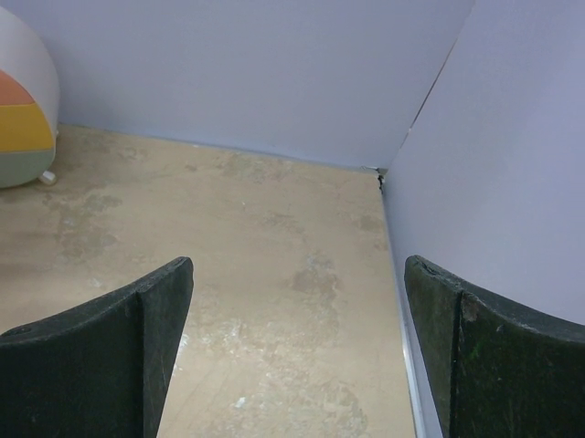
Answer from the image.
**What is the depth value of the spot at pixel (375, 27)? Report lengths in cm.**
around 61.3 cm

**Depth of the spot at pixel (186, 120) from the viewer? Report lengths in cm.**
around 75.4 cm

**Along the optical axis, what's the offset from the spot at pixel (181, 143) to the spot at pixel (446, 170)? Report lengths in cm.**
around -16.6 cm

